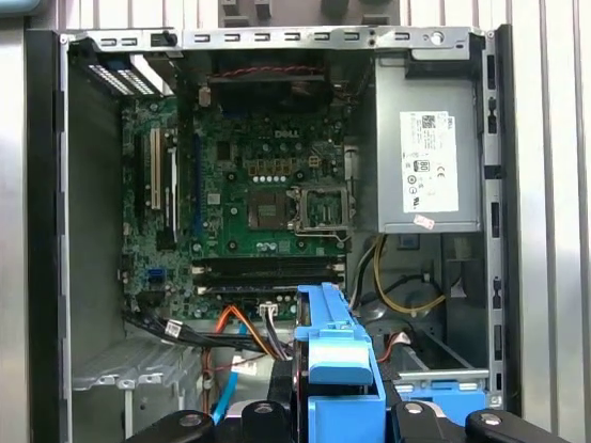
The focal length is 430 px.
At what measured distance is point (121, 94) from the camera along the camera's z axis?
44.9 cm

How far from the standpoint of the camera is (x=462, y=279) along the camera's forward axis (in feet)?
1.07

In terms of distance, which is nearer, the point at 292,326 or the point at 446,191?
the point at 446,191

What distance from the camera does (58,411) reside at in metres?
0.31

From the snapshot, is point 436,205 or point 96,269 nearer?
point 436,205

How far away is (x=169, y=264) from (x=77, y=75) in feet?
0.68

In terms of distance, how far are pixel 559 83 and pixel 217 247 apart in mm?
437

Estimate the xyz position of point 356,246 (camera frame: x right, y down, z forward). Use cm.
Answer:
(6.8, 2.7, 47.0)

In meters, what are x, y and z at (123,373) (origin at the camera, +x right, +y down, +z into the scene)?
(-0.137, 0.121, 0.339)

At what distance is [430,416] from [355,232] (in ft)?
1.19

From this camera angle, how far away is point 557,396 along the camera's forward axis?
19.02 inches

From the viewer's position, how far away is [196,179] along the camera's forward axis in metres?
0.45

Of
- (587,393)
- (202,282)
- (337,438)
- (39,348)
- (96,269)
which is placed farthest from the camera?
(587,393)

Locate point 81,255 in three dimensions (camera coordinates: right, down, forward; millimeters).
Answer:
(-185, 30, 369)

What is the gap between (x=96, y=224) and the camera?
1.324 ft

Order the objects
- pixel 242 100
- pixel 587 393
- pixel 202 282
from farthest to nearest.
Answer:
pixel 587 393 > pixel 202 282 > pixel 242 100

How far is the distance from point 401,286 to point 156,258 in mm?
270

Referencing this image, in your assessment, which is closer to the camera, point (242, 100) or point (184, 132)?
point (242, 100)

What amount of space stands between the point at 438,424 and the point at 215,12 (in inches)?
19.53

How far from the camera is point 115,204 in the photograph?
45.0 centimetres

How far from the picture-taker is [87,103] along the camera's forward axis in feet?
1.27

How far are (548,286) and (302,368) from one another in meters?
0.46

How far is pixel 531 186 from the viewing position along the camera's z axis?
0.48 m
